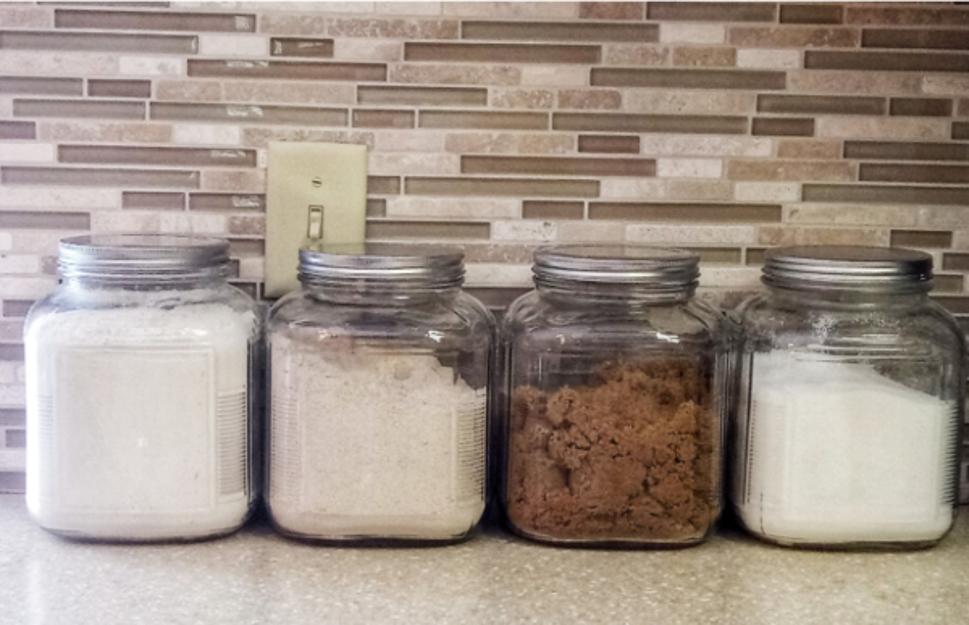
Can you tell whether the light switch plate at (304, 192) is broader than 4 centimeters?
Yes.
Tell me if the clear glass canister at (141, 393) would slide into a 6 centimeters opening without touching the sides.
No.
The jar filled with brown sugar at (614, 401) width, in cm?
13.7 centimeters.
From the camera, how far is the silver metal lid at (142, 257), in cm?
104.2 centimeters.
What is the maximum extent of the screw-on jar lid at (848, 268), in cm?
10.6 centimeters.
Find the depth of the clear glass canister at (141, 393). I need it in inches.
40.6 inches.
